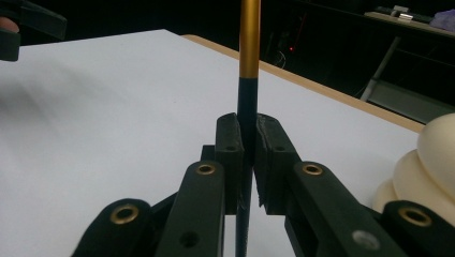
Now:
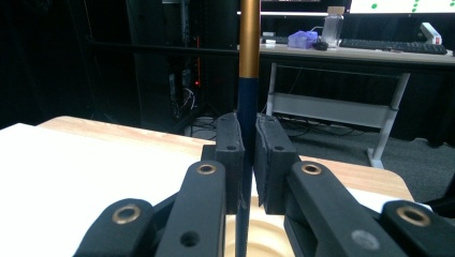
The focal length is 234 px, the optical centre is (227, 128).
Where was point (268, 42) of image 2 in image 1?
[403, 16]
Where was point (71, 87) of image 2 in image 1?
[182, 20]
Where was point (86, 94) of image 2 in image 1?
[191, 31]
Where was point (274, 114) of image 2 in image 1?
[367, 102]
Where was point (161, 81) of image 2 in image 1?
[262, 36]
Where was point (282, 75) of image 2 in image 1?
[395, 62]
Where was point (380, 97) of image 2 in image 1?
out of view
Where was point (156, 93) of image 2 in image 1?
hidden
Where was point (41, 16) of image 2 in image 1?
out of view
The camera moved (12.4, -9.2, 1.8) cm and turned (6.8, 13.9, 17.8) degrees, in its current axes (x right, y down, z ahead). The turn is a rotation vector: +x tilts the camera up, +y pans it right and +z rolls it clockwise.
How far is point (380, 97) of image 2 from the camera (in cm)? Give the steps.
In image 1: out of view, so can't triangulate
Estimated depth ≈ 141.8 cm
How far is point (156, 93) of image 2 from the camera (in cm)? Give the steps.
In image 1: hidden, so can't triangulate
Estimated depth ≈ 153.1 cm
